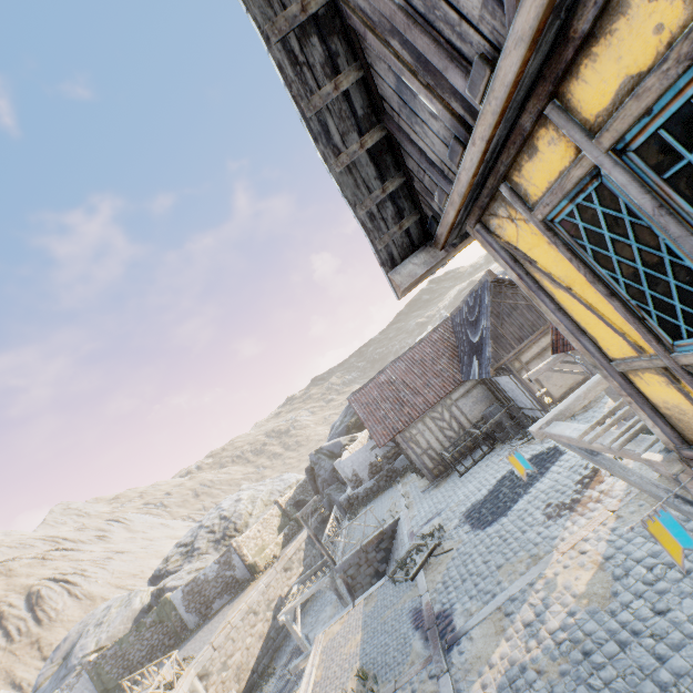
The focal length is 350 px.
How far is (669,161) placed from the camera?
1.74 metres

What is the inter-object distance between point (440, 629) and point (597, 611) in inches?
145

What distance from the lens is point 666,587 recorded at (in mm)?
5456

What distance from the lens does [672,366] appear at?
2.55 metres

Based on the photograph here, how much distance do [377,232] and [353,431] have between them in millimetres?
36808

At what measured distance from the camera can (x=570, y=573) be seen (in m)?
6.95

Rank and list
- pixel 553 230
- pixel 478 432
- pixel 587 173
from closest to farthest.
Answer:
pixel 587 173, pixel 553 230, pixel 478 432

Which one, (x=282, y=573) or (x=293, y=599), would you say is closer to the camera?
(x=293, y=599)

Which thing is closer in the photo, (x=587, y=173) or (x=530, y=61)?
(x=530, y=61)

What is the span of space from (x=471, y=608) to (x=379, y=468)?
52.6 feet

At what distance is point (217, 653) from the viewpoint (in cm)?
1976

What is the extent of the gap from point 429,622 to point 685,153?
10.2m

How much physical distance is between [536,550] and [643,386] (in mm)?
7054

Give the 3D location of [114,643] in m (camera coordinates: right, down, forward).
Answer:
(-16.85, 21.65, 25.79)

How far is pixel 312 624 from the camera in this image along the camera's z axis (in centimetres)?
2147

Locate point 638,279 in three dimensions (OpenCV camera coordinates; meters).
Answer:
(1.95, -0.44, 2.35)

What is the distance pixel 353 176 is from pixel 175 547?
4524 cm

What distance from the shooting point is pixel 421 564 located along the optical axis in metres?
11.0

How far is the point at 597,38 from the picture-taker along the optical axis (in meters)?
1.65

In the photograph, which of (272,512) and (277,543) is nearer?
(277,543)

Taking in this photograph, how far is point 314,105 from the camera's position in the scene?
2.87 m

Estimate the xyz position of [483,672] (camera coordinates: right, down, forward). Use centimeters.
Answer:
(251, 594, 639)

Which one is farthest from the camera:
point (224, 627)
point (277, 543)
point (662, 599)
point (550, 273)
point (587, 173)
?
point (277, 543)
